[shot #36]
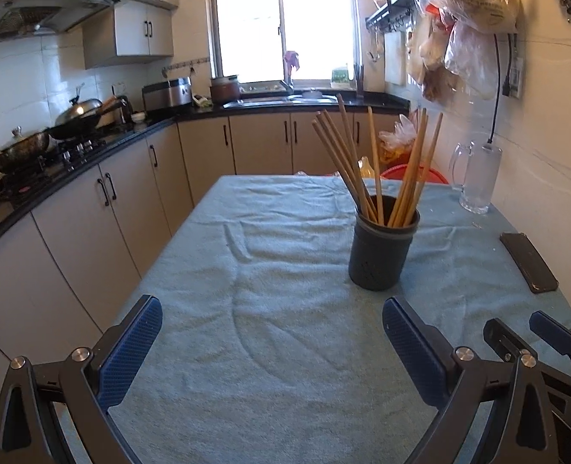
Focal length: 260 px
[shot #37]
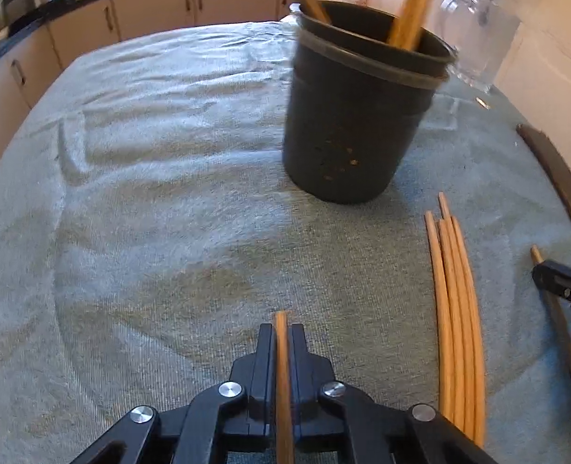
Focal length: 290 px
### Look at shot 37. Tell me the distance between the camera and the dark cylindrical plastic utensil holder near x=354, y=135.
12.5 centimeters

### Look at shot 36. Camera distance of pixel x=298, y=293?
33.0 centimeters

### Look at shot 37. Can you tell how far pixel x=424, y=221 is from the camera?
17.0 centimeters

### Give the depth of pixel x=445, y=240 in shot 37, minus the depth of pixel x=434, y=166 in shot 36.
-89.5 centimeters

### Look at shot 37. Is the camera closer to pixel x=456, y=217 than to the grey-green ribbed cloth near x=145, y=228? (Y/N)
N

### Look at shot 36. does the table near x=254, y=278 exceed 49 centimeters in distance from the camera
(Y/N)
N

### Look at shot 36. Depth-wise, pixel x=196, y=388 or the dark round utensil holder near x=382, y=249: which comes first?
Pixel x=196, y=388

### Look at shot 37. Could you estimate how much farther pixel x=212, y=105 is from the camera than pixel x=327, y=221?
5.5 centimeters

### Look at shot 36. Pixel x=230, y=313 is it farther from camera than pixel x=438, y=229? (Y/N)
N

